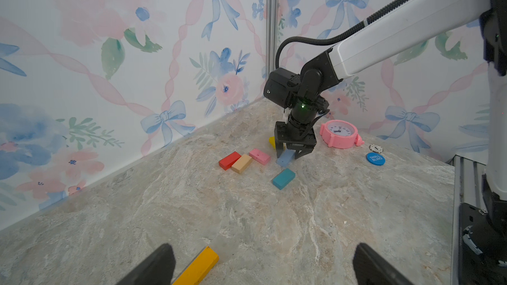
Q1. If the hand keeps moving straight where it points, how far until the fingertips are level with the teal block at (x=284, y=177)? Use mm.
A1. 334 mm

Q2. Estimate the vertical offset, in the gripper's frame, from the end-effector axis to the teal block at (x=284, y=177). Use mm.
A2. down: 205 mm

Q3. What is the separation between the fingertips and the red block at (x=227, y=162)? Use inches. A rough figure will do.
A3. 17 in

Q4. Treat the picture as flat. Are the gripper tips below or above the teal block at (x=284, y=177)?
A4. below

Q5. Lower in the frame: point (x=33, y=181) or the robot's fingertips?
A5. the robot's fingertips

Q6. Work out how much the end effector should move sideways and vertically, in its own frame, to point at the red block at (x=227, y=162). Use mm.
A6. left: 107 mm, down: 194 mm

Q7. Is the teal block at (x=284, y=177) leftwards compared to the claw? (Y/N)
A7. N

